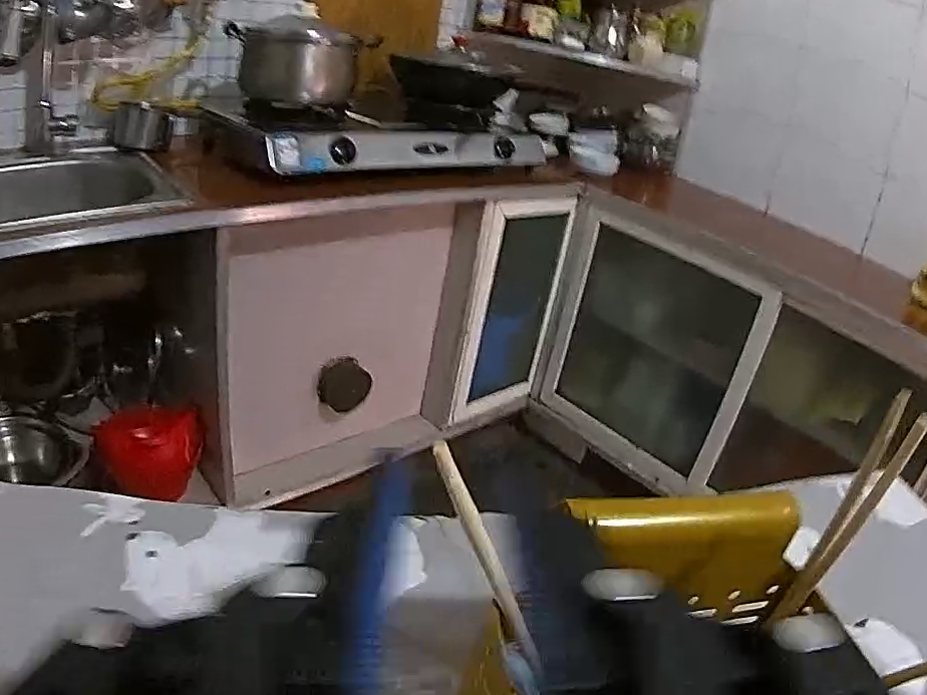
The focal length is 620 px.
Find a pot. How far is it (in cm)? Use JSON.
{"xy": [448, 76], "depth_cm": 129.8}
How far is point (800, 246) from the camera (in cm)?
136.6
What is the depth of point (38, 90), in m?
1.000
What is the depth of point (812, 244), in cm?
141.6
